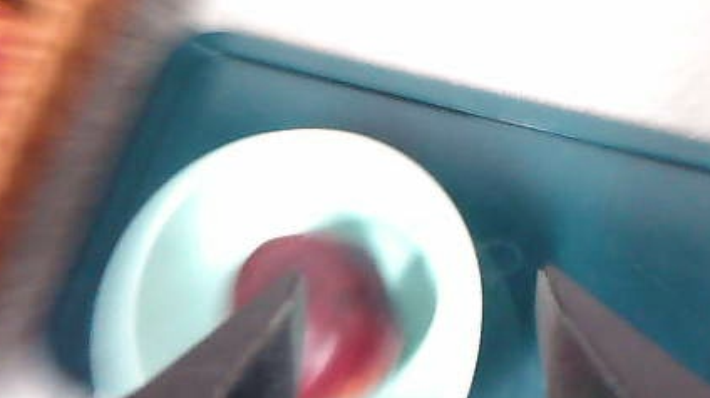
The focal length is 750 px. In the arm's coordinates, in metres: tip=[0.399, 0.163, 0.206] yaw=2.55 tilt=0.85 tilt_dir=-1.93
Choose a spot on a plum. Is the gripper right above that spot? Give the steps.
Plum: pixel (354, 343)
Spot straight below the gripper: (535, 397)
Offset right in the picture ≈ -0.050 m
Offset up in the picture ≈ 0.011 m
Picture right, in the arm's axes = (cos(yaw), sin(yaw)) = (cos(2.55), sin(2.55)) = (-0.830, 0.558)
Picture up, in the arm's axes = (-sin(yaw), cos(yaw)) = (-0.558, -0.830)
Move = offset right × picture right + offset up × picture up = -0.050 × (-0.830, 0.558) + 0.011 × (-0.558, -0.830) = (0.035, -0.037) m
Goal = tip + move = (0.399, 0.163) + (0.035, -0.037) = (0.434, 0.126) m
Distance to move = √(0.035² + (-0.037)²) = 0.051 m
Lined up (within 0.02 m)? 0.051 ≥ 0.02, so no
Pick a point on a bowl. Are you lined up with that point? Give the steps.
Bowl: pixel (305, 179)
Spot straight below the gripper: (535, 397)
Offset right in the picture ≈ -0.073 m
Offset up in the picture ≈ 0.070 m
Picture right, in the arm's axes = (cos(yaw), sin(yaw)) = (cos(2.55), sin(2.55)) = (-0.830, 0.558)
Picture up, in the arm's axes = (-sin(yaw), cos(yaw)) = (-0.558, -0.830)
Move = offset right × picture right + offset up × picture up = -0.073 × (-0.830, 0.558) + 0.070 × (-0.558, -0.830) = (0.022, -0.099) m
Goal = tip + move = (0.399, 0.163) + (0.022, -0.099) = (0.421, 0.064) m
Distance to move = √(0.022² + (-0.099)²) = 0.101 m
Lined up (within 0.02 m)? 0.101 ≥ 0.02, so no
